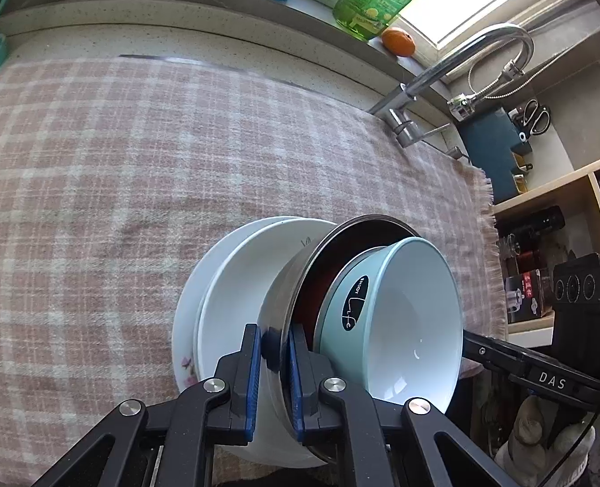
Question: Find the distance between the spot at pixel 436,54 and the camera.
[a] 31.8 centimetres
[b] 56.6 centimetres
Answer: b

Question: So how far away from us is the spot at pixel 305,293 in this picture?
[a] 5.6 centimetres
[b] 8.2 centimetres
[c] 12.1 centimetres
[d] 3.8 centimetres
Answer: c

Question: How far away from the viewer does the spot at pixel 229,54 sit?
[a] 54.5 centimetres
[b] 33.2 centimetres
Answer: b

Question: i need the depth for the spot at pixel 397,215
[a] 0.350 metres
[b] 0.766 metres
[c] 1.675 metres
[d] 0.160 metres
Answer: a

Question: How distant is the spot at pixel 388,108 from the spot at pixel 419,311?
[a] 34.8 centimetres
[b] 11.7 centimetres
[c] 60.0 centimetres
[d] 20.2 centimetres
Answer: a

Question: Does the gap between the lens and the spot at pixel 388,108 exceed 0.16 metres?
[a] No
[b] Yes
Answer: b

